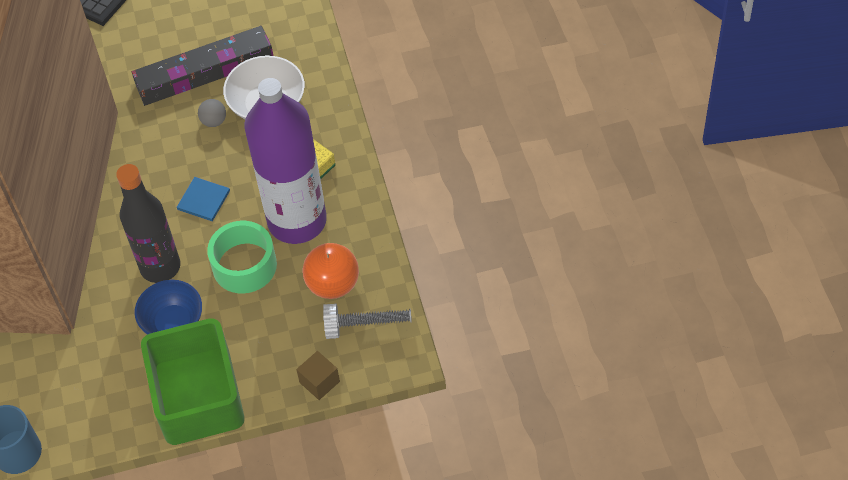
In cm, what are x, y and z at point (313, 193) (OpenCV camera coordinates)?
(-15.5, -6.5, 226.3)

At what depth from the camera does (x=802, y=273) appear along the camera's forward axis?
3.030m

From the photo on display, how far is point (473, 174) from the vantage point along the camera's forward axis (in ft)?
10.460

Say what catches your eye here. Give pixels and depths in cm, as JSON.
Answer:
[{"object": "bottle", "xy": [285, 165], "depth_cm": 217.6}, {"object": "bin", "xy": [192, 381], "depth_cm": 222.1}]

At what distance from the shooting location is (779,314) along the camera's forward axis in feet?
9.792

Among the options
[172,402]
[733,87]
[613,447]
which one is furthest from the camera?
[733,87]

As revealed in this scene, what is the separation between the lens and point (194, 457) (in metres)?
2.884

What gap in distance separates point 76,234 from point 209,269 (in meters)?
0.194

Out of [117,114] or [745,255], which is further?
[745,255]

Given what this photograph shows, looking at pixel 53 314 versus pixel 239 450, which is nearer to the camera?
pixel 53 314

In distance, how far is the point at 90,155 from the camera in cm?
234.0

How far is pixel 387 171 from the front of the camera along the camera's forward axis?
3202 mm

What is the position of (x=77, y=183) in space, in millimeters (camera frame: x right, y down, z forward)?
(-489, -80, 2278)

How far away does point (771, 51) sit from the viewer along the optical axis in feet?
9.749

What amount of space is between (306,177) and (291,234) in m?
0.128

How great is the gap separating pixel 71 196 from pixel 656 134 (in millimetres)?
1369

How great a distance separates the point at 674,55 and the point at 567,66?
8.73 inches

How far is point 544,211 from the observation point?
123.34 inches
